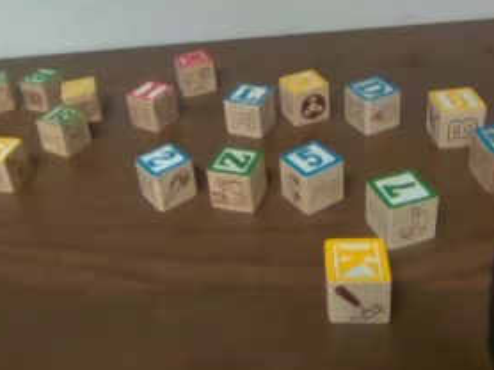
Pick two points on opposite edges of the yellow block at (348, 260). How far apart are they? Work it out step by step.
True size: about 3.0 cm
Edges: (326, 260), (388, 260)
Apparent size = 388 - 326 = 62 px
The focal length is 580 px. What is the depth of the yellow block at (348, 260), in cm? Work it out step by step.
Distance from the camera = focal length * true size / apparent size = 580 * 3.0 / 62 = 28.1 cm
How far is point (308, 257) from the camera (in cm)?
33.7
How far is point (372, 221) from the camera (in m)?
0.345
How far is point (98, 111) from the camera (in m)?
0.507
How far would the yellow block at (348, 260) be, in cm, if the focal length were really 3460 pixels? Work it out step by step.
Distance from the camera = focal length * true size / apparent size = 3460 * 3.0 / 62 = 167.4 cm
